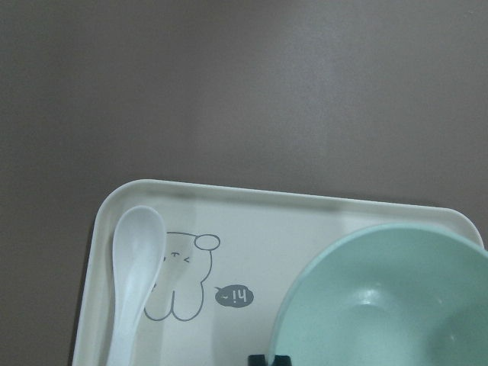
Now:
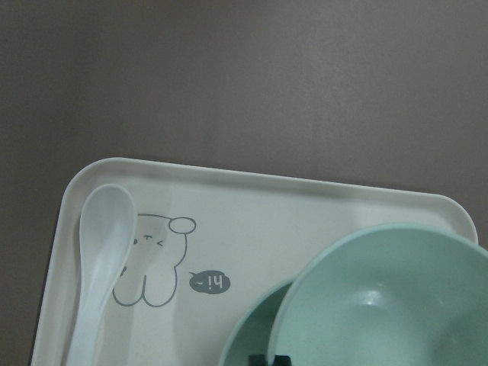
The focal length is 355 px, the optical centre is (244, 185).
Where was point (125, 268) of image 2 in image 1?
[155, 284]
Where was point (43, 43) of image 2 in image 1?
[71, 70]
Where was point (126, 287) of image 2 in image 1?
[156, 302]
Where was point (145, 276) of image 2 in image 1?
[173, 291]
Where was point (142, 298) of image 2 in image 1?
[171, 313]
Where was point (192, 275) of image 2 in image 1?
[217, 290]
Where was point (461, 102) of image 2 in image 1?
[465, 118]
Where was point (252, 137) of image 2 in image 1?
[270, 156]
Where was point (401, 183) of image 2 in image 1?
[411, 197]
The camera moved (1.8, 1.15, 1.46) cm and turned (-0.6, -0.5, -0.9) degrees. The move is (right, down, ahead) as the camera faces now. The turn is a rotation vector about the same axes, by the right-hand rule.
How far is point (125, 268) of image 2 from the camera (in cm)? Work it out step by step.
Match in image 1: (155, 284)
Lens distortion: small
Without the rotation = (155, 284) rotated by (0.6, 0.5, 0.9) degrees = (157, 278)
Parallax in x = 157 − 125 = 32 px
Pixels from centre = 157 − 244 = -87 px
Depth = (focal length × move right − pixels from centre × move ahead) / parallax = (355 × 1.8 − (-87) × 1.46) / 32 = (639 − (-127.02)) / 32 = 766.02 / 32 = 23.9 cm
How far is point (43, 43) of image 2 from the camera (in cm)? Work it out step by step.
Match in image 1: (71, 70)
Lens distortion: small
Without the rotation = (71, 70) rotated by (0.6, 0.5, 0.9) degrees = (76, 64)
Parallax in x = 76 − 43 = 33 px
Pixels from centre = 76 − 244 = -168 px
Depth = (focal length × move right − pixels from centre × move ahead) / parallax = (355 × 1.8 − (-168) × 1.46) / 33 = (639 − (-245.28)) / 33 = 884.28 / 33 = 26.8 cm
